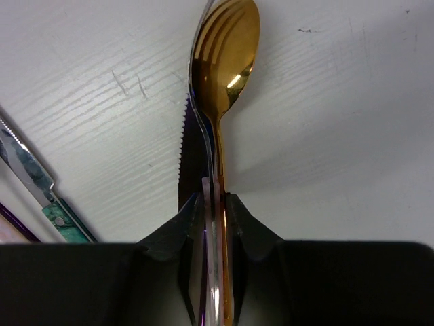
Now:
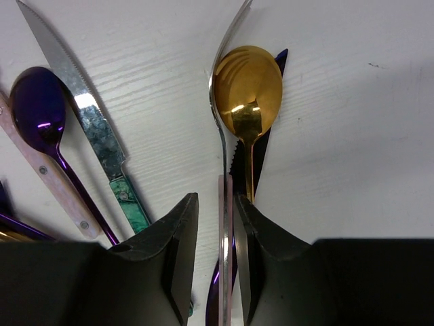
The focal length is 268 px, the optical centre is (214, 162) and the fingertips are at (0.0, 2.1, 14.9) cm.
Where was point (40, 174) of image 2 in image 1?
out of view
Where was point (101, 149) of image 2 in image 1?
[26, 176]
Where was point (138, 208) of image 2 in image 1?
[78, 231]
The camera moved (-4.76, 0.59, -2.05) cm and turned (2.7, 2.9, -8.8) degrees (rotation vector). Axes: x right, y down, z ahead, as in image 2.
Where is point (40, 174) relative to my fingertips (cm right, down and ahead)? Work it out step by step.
Same point in image 1: out of view, so can't triangulate
Depth ≈ 17.7 cm
Right of the camera ≈ -11.7 cm
Down from the camera ≈ 0.9 cm
Offset = (right, down, depth) - fingertips = (-11.7, 0.9, 17.7) - (0.0, 2.1, 14.9) = (-11.7, -1.2, 2.8) cm
Between the fingers? no
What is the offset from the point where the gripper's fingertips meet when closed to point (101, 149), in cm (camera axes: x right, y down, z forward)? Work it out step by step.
Same point in image 1: (26, 176)
Lens distortion: small
Without the rotation = (26, 176) rotated by (-2.7, -2.9, 8.8) degrees = (4, 158)
Parallax in x = 4 - 101 = -97 px
Pixels from centre = 4 - 214 = -210 px
Depth = (focal length × move right - pixels from centre × move ahead) / parallax = (268 × (-4.76) - (-210) × (-2.05)) / (-97) = (-1275.68 - 430.5) / (-97) = -1706.18 / (-97) = 17.6 cm
Right of the camera = (x - centre x) × depth / focal length = (101 - 214) × 17.6 / 268 = -7.4 cm
Down from the camera = (y - centre y) × depth / focal length = (149 - 162) × 17.6 / 268 = -0.9 cm
Offset = (right, down, depth) - fingertips = (-7.4, -0.9, 17.6) - (0.0, 2.1, 14.9) = (-7.4, -3.0, 2.7) cm
Between the fingers? no
